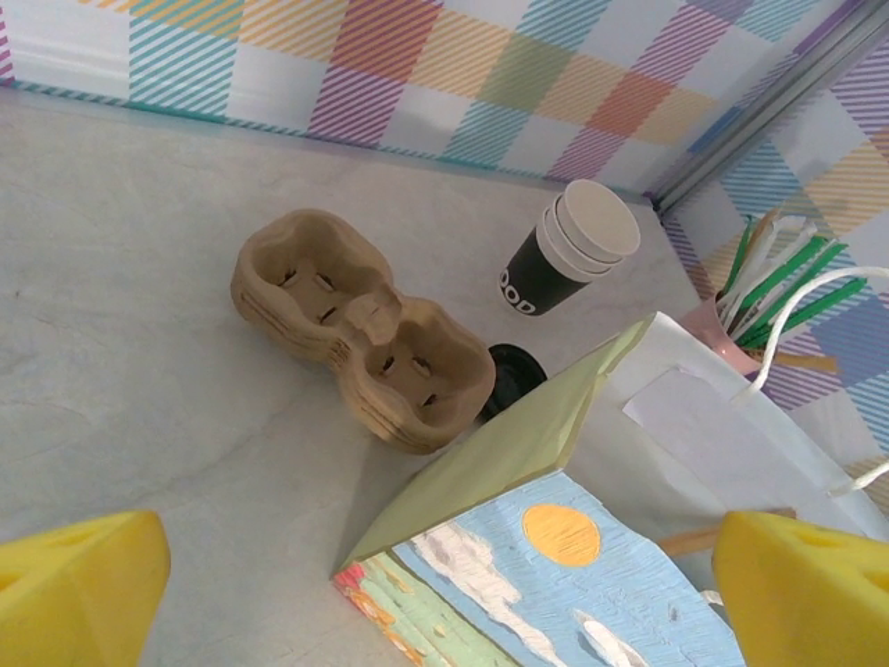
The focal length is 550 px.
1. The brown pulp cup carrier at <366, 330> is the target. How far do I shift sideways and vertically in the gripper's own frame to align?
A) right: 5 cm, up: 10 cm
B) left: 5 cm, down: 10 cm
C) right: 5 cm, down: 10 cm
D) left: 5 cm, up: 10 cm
B)
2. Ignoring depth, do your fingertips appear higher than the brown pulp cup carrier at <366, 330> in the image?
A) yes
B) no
B)
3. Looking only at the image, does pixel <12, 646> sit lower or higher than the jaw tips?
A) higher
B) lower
B)
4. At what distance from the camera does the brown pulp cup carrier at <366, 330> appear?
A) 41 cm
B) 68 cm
A)
